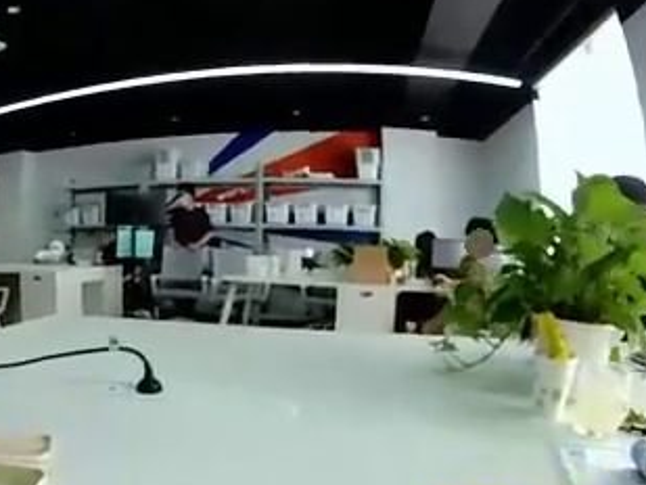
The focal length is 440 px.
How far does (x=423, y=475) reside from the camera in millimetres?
380

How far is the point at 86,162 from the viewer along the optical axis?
16.241 feet

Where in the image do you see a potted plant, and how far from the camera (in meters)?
[580, 256], 0.592 meters

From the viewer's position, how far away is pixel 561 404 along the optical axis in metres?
0.533

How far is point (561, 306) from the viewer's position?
0.630m

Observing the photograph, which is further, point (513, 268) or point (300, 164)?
point (300, 164)

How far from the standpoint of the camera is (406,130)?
16.576 ft

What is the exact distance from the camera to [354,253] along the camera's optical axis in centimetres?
300.8

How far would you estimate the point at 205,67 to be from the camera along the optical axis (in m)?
3.695

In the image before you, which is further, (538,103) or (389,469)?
(538,103)

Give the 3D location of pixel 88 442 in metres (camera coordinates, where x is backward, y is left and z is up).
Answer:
(-0.372, 0.233, -0.204)

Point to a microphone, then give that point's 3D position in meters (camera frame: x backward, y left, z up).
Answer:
(63,358), at (-0.669, 0.456, -0.203)

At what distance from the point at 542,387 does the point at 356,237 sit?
170.85 inches

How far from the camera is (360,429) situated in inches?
19.27

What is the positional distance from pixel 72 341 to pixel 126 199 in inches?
133.29

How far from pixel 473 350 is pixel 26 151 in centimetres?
552.9

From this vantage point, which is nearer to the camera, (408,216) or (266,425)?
(266,425)

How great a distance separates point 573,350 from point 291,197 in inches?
180.34

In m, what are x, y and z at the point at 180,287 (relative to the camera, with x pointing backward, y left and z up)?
(-4.365, 1.456, -0.456)
